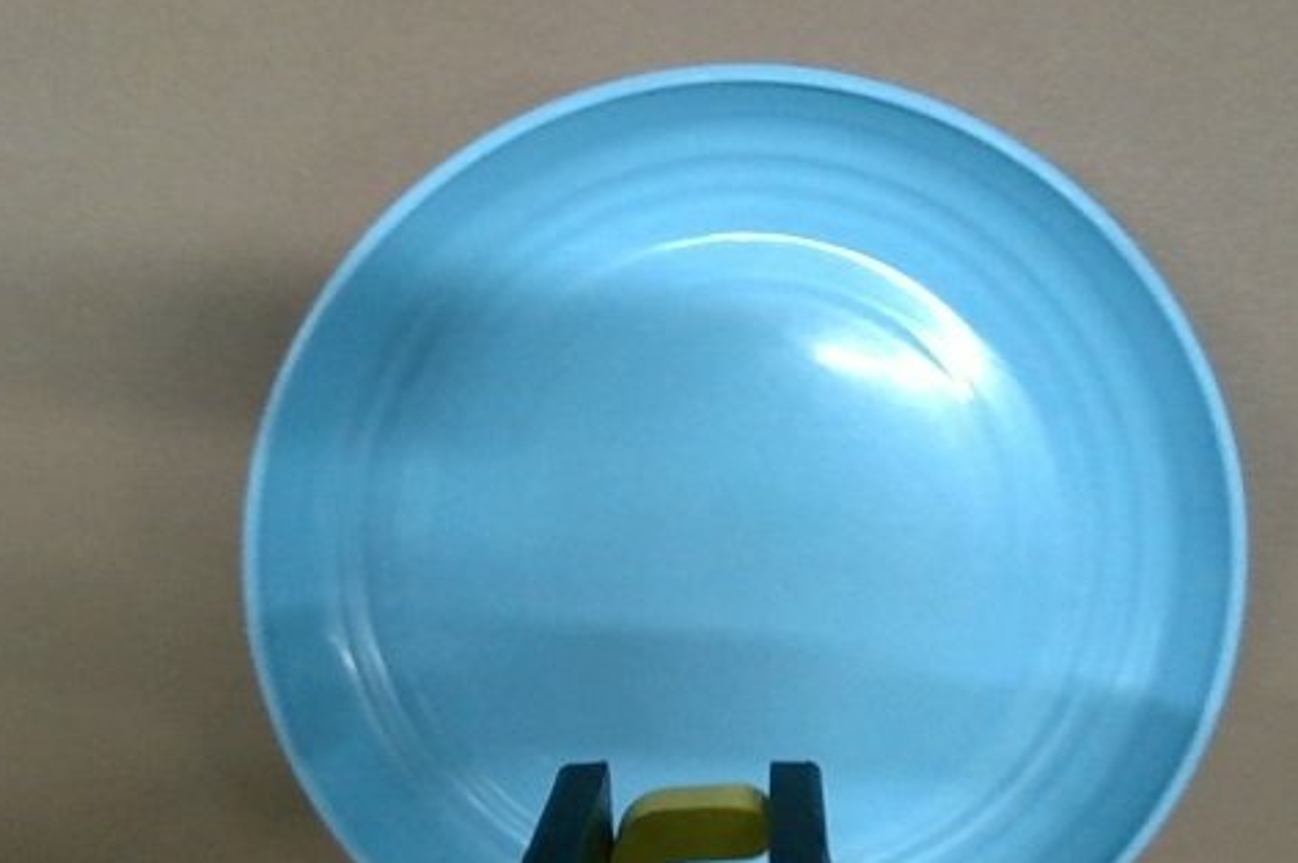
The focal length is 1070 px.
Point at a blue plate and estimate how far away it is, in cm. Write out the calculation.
Pixel: (743, 424)
Opposite edges: (254, 472), (1240, 512)
Span in pixels = sqrt((1240 - 254)^2 + (512 - 472)^2) = 987 px
Physical span: about 19.0 cm
Depth = focal length * physical span / span in pixels = 1070 * 19.0 / 987 = 20.6 cm
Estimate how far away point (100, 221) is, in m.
0.218
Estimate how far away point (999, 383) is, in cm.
22.2
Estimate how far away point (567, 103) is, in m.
0.193
